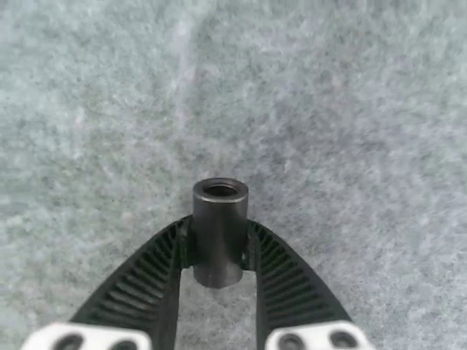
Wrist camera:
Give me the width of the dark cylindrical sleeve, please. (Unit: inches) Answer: Roughly 0.7 inches.
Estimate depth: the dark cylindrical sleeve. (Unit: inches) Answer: Roughly 4.2 inches.
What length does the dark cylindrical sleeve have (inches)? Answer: Roughly 1.6 inches.
